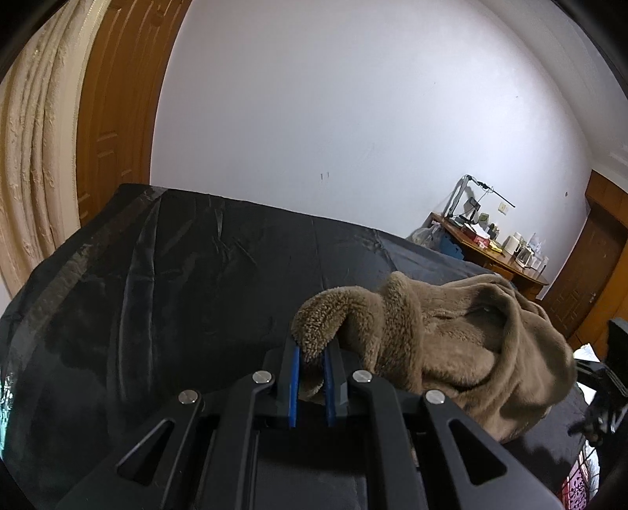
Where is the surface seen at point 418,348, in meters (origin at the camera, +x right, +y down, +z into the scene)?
(0.053, 0.041, 0.101)

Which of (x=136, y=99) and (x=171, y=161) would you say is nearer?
(x=136, y=99)

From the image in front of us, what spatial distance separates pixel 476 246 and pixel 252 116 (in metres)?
1.83

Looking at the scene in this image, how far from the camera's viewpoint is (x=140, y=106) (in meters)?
0.90

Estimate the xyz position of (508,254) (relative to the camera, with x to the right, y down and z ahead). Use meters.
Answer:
(1.998, -0.081, 1.795)

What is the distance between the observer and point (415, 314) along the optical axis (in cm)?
10.6

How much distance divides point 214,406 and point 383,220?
6.253ft

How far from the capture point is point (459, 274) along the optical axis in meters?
0.55

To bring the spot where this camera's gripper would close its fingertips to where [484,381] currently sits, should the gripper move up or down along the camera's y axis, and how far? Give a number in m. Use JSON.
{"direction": "down", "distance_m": 0.036}

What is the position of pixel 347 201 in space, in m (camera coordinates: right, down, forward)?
(0.283, -0.448, 1.724)

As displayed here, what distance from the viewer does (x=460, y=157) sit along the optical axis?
1521mm

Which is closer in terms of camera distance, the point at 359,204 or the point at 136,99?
the point at 136,99

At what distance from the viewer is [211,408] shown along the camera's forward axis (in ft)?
0.21

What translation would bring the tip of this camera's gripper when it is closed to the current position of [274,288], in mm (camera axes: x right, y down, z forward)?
(-43, -2, 167)

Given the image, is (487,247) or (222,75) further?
(487,247)

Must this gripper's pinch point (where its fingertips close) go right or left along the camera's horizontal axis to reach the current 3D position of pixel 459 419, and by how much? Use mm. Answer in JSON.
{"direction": "right", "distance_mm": 45}

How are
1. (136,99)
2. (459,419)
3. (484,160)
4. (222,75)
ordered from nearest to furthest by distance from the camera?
(459,419) → (136,99) → (222,75) → (484,160)

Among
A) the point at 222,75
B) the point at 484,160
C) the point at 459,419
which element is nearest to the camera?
the point at 459,419

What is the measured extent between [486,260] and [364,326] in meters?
1.96

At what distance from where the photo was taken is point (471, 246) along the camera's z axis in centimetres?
145.7

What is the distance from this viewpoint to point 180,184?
155.3 centimetres

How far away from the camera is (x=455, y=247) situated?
1533 mm

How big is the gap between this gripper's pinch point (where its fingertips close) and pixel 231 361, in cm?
10.8

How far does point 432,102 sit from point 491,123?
64.6cm

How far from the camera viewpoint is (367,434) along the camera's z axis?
2.16 inches

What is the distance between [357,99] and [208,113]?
1013 mm

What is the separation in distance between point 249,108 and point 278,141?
1.043ft
